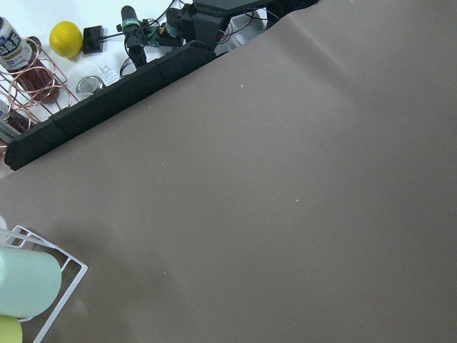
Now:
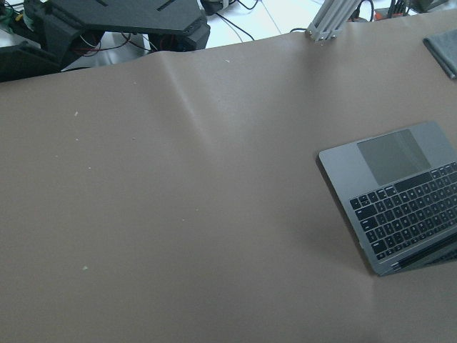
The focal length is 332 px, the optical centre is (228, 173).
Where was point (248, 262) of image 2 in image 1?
[436, 170]
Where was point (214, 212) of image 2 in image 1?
[387, 134]
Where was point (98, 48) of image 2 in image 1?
[226, 34]
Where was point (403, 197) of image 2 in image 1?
out of view
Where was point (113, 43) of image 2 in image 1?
[235, 27]
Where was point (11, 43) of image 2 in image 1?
[160, 54]
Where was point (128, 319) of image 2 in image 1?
[345, 234]
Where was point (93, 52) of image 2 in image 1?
[226, 38]
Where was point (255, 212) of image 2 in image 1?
[426, 125]
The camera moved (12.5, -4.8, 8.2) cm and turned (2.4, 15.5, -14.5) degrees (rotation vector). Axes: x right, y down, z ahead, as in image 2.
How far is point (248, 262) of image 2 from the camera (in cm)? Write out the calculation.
Same point in image 1: (436, 170)
Lens distortion: small
Without the rotation = (436, 170) rotated by (-2.4, -15.5, 14.5) degrees = (321, 219)
Shift in x = 321 − 248 = 73 px
Pixels from centre = 321 − 228 = 93 px
Depth = (focal length × move right − pixels from centre × move ahead) ÷ shift = (332 × 12.5 − 93 × 8.2) ÷ 73 = (4150 − 762.6) ÷ 73 = 3387.4 ÷ 73 = 46.4 cm
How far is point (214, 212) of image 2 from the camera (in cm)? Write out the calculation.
Same point in image 1: (387, 134)
Lens distortion: small
Without the rotation = (387, 134) rotated by (-2.4, -15.5, 14.5) degrees = (290, 177)
Shift in x = 290 − 214 = 76 px
Pixels from centre = 290 − 228 = 62 px
Depth = (focal length × move right − pixels from centre × move ahead) ÷ shift = (332 × 12.5 − 62 × 8.2) ÷ 76 = (4150 − 508.4) ÷ 76 = 3641.6 ÷ 76 = 47.9 cm
